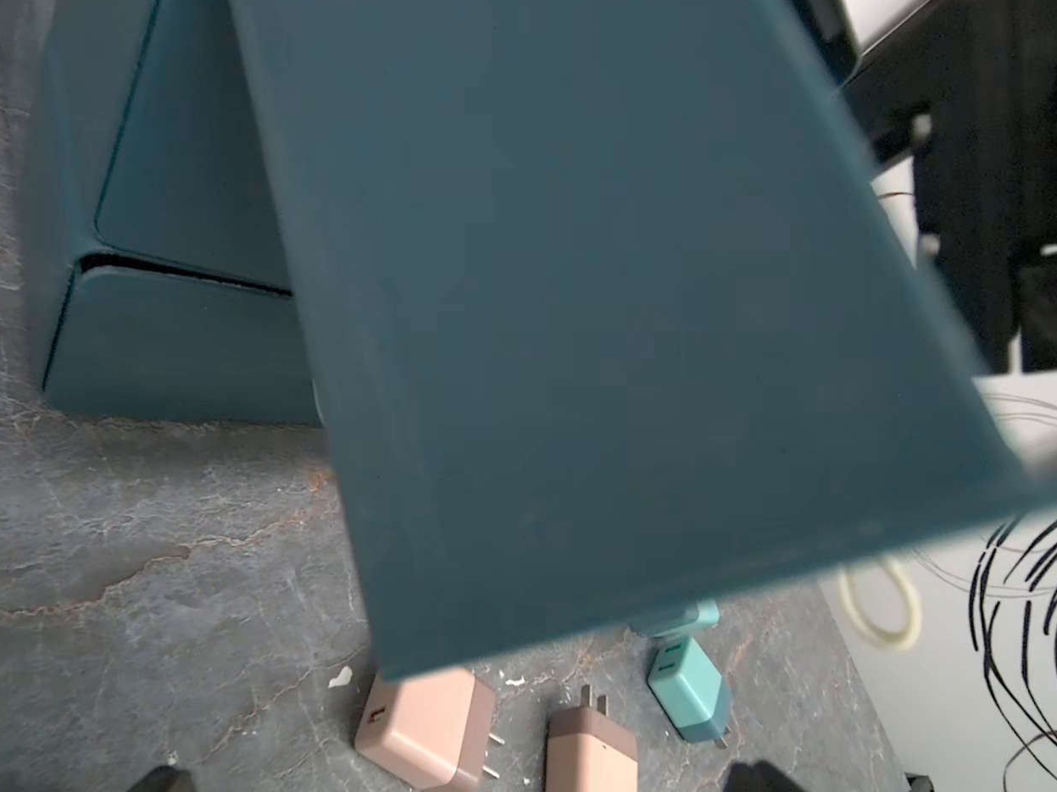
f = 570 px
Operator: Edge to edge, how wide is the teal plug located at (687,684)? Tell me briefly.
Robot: The width across the teal plug located at (687,684) works out to 0.044 meters.
